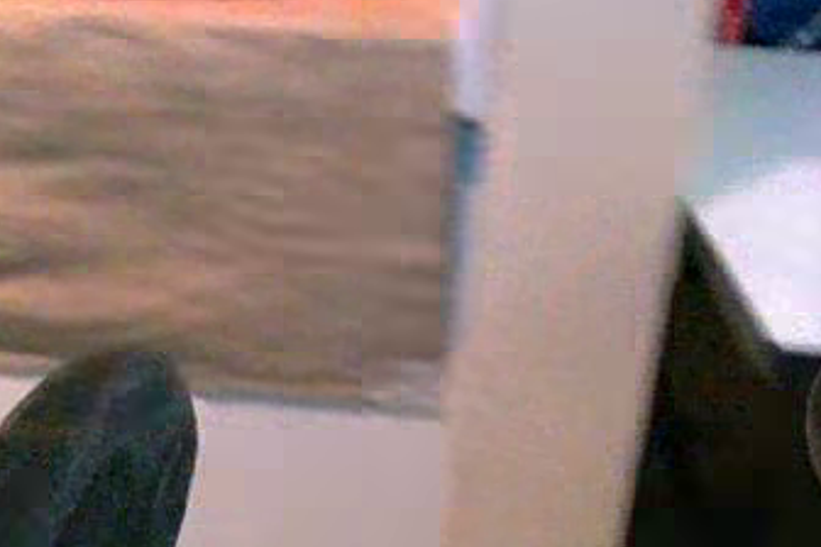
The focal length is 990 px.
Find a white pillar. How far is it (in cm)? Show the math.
Position in the image: (575, 289)
Opposite edges: (458, 295), (664, 322)
Span in the image = √((664 - 458)² + (322 - 295)²) = 208 px
Real span ≈ 9.8 cm
Distance from the camera = focal length × real span / span in the image = 990 × 9.8 / 208 = 46.6 cm
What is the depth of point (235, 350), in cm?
49.4
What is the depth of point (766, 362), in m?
0.350
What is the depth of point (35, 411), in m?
0.081
